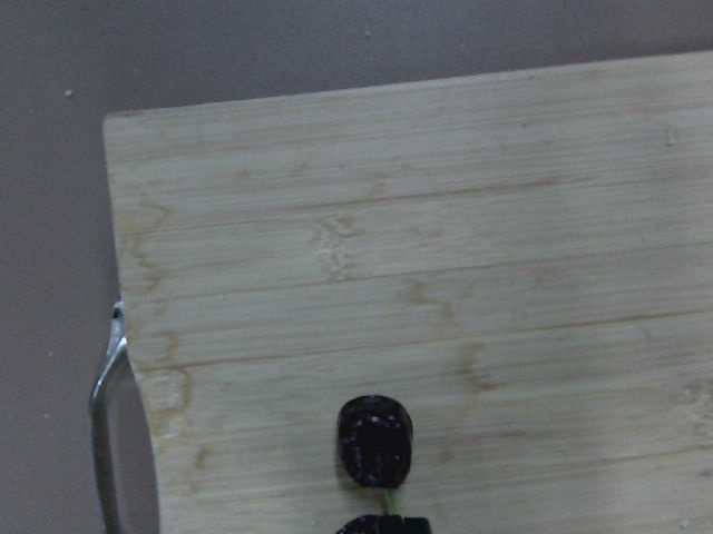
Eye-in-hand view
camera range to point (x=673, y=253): 6.8 inches
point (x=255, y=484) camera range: 6.7 inches
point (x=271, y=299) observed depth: 6.7 inches
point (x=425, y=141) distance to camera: 6.8 inches
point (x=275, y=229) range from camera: 6.7 inches
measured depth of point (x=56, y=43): 7.5 inches
